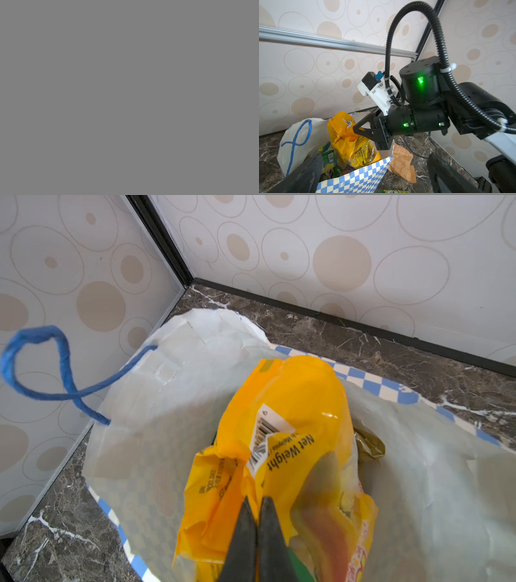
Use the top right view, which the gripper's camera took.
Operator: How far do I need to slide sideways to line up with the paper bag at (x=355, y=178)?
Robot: 45 mm to the left
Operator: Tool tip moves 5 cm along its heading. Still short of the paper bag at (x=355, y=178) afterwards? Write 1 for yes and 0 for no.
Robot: 1
